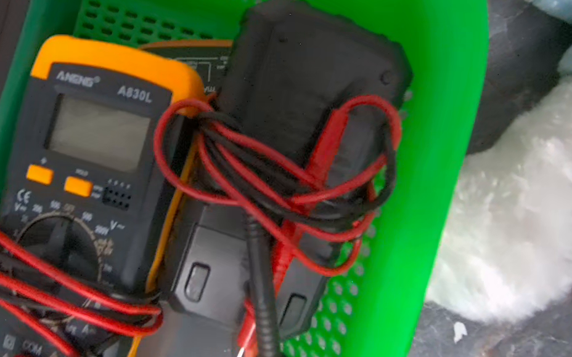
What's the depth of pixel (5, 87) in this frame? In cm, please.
14.7 cm.
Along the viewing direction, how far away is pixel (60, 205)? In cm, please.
14.3 cm.
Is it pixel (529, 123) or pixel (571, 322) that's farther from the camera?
Pixel (571, 322).
